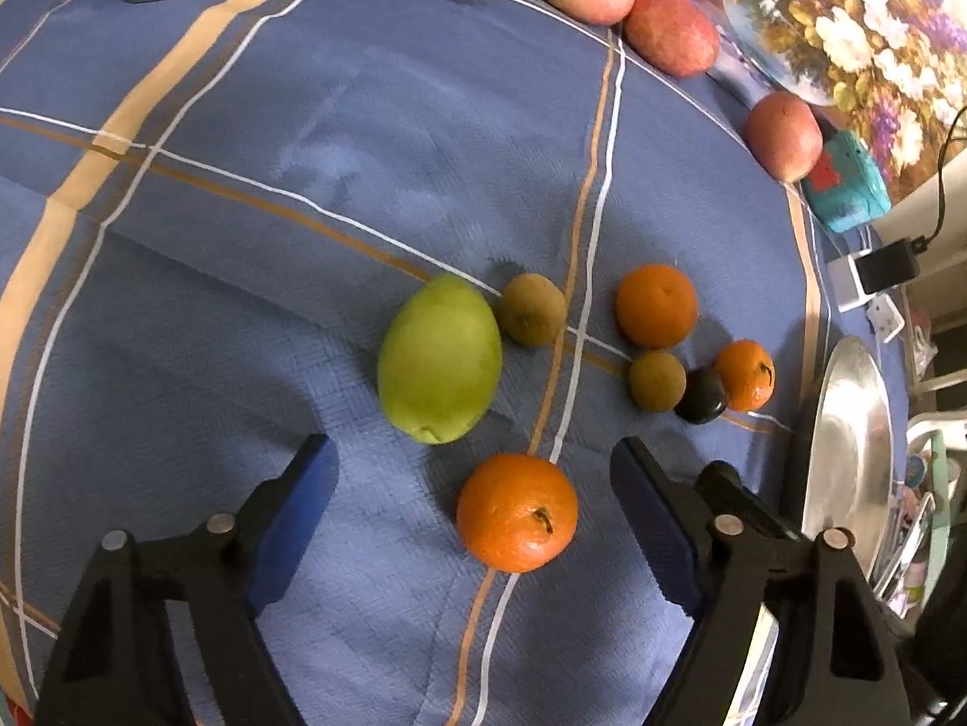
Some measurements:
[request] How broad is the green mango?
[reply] approx. 3.7 cm
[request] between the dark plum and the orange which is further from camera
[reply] the dark plum
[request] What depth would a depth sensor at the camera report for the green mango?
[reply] approx. 11.1 cm
